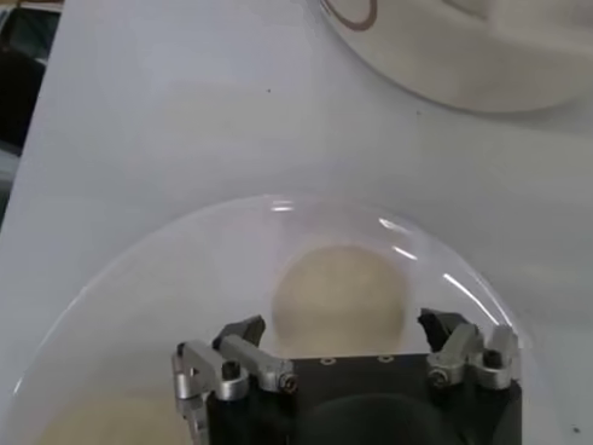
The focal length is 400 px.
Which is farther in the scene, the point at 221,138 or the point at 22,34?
the point at 22,34

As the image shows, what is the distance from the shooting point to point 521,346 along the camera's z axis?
0.256 metres

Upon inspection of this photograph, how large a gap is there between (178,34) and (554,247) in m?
0.319

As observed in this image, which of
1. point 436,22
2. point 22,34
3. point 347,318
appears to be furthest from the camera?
point 22,34

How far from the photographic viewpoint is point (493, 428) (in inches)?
4.90

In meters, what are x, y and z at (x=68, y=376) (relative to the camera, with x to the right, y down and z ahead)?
(-0.129, 0.087, 0.230)

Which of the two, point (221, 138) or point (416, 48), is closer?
point (416, 48)

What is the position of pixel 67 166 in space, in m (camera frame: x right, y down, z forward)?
(-0.153, -0.037, 0.275)

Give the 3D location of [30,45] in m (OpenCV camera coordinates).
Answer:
(-0.558, -0.372, 0.876)

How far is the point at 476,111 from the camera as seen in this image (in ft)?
0.976

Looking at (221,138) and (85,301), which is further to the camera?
(221,138)

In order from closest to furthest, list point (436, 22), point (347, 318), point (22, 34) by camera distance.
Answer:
1. point (436, 22)
2. point (347, 318)
3. point (22, 34)

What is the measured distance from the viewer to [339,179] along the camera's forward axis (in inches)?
11.15

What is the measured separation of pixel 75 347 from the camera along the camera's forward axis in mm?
232

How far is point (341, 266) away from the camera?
0.838 ft

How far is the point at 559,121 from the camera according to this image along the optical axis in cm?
30.0

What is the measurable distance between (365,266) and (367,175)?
0.069m

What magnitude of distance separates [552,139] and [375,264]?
0.179m

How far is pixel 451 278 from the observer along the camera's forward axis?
251 millimetres

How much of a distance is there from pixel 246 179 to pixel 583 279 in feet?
0.828

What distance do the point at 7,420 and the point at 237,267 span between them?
0.151 meters

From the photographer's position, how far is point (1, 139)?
705 mm

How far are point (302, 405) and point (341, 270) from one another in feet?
0.411
